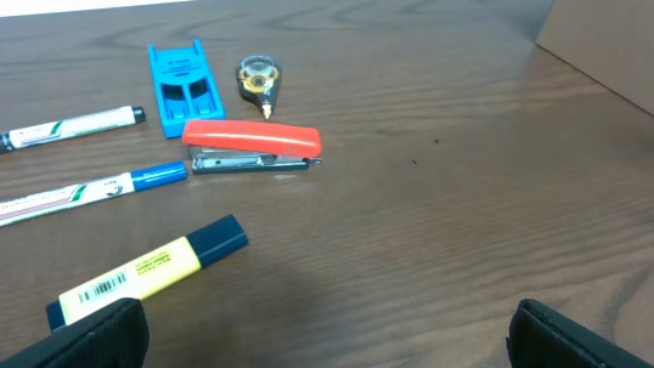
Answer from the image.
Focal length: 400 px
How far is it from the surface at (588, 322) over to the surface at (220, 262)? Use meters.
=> 0.23m
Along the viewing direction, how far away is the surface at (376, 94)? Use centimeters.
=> 40cm
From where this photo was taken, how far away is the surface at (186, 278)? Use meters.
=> 0.25m
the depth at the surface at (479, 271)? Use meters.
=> 0.26m
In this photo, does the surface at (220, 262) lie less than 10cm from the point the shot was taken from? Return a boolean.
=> False
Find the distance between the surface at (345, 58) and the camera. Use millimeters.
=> 451mm
